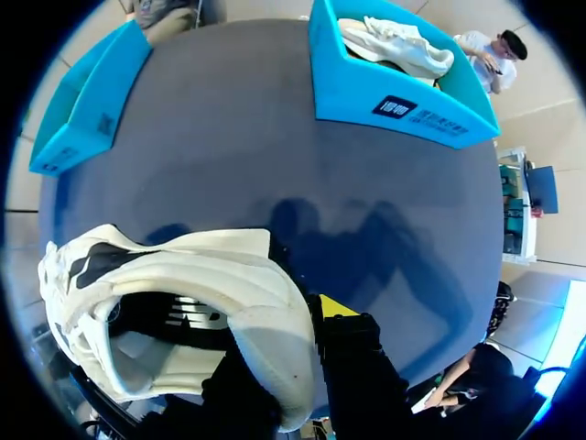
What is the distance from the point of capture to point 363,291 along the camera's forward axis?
0.974ft

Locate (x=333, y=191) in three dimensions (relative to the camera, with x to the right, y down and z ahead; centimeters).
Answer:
(4.1, -5.2, 28.4)

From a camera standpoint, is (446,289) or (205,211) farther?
(446,289)

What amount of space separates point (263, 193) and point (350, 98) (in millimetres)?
181

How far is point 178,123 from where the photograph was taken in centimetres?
23.6

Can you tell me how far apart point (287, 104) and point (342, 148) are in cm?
11.7

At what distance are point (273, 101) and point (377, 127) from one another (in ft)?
0.609

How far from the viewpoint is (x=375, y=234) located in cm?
29.8

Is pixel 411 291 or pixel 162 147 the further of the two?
pixel 411 291

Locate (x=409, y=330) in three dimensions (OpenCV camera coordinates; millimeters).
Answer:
(218, 220, 320)

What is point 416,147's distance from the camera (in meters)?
0.312

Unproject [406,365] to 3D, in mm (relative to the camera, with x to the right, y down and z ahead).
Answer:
(239, 334, 325)

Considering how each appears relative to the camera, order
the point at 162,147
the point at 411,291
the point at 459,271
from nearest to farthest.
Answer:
the point at 162,147 < the point at 411,291 < the point at 459,271

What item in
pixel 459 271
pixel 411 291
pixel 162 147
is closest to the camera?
pixel 162 147

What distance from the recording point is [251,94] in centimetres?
25.7

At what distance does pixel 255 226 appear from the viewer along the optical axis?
0.265m

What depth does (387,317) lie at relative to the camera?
0.308 meters

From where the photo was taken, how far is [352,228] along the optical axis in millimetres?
290

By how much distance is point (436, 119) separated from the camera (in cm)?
23.1

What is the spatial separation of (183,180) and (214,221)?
84 millimetres

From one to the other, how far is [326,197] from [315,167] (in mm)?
48

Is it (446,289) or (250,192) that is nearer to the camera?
(250,192)

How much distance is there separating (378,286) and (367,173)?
0.189 meters
